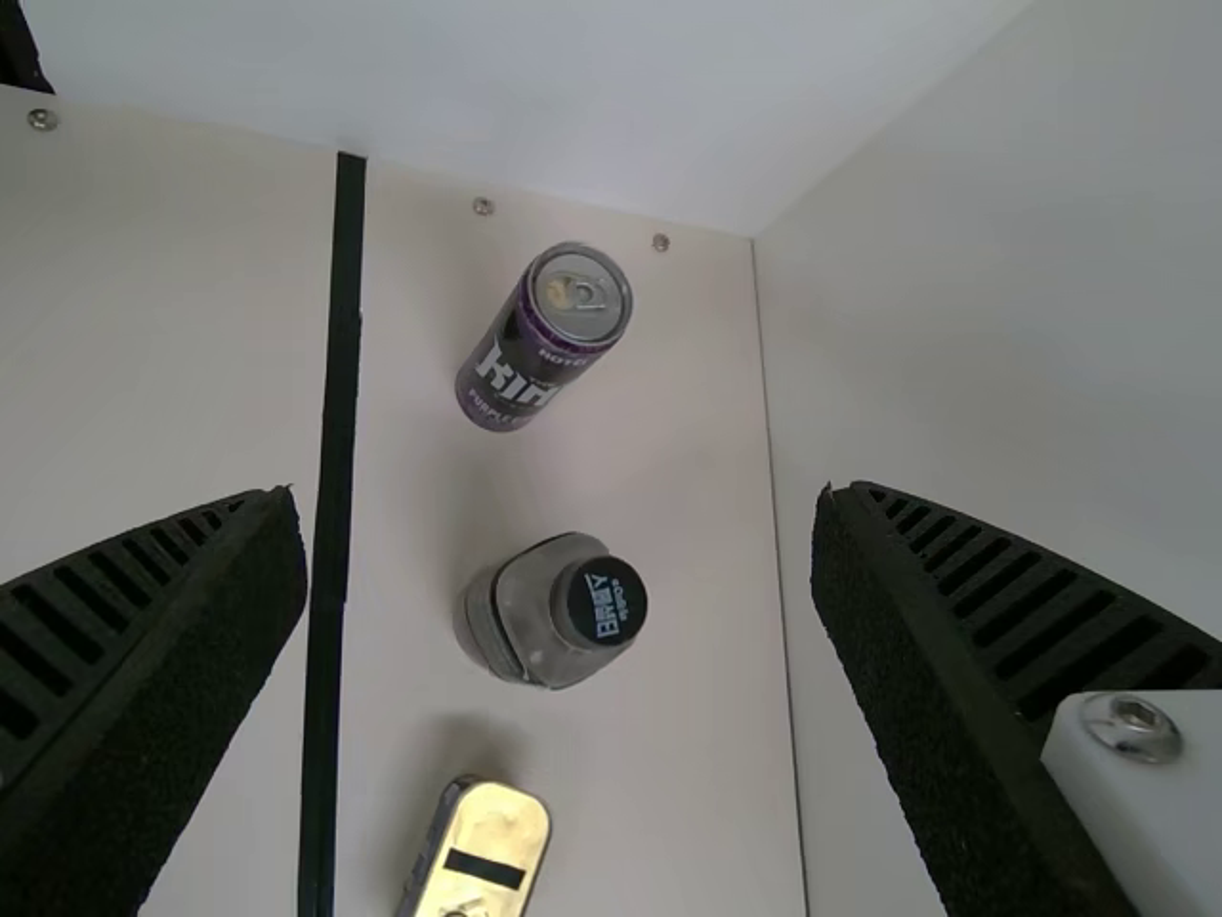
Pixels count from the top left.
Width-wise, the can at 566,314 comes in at 5.0 centimeters.
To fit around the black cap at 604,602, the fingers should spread 3.6 centimeters.
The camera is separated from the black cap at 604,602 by 31.7 centimeters.
